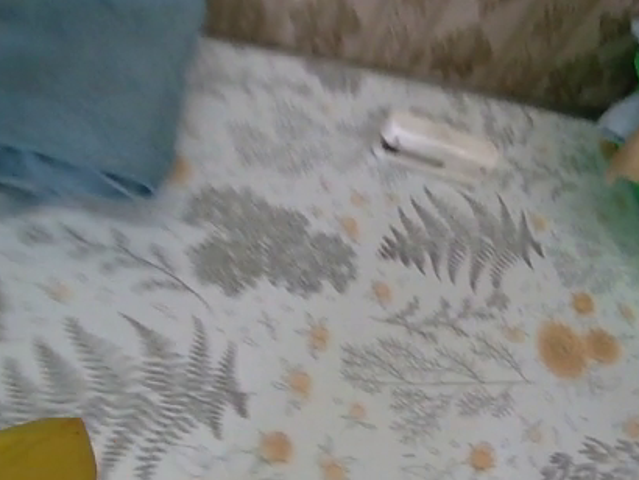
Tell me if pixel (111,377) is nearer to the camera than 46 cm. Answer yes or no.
Yes
